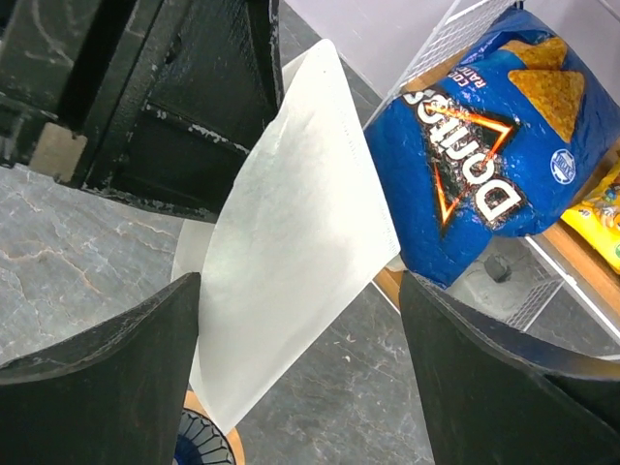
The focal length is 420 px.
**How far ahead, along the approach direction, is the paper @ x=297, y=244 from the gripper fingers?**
About 0.013 meters

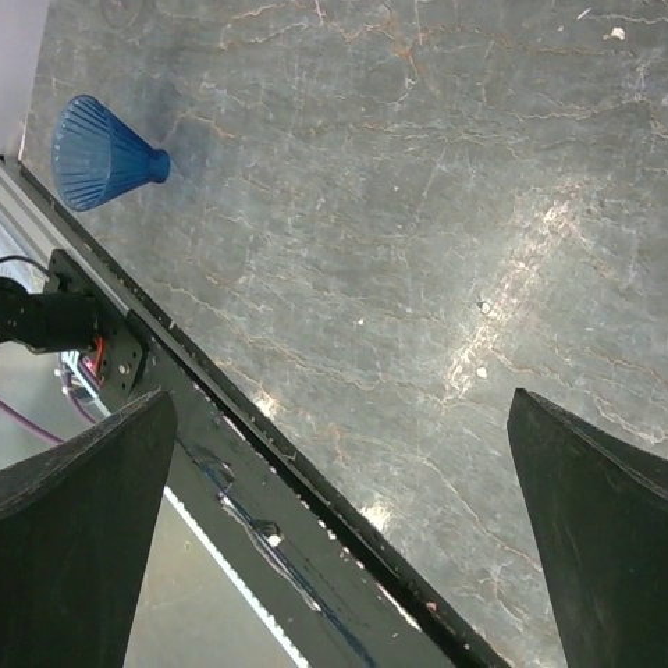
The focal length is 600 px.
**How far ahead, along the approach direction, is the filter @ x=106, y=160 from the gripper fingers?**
About 0.339 meters

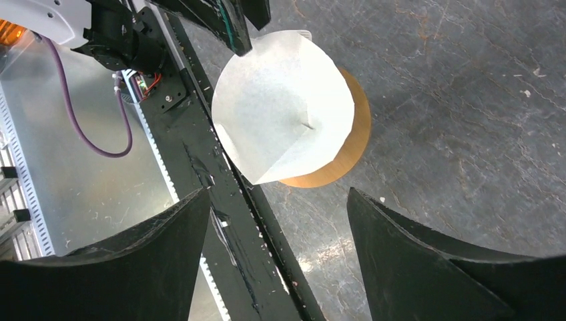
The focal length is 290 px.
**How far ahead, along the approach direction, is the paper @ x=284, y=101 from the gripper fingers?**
About 0.094 meters

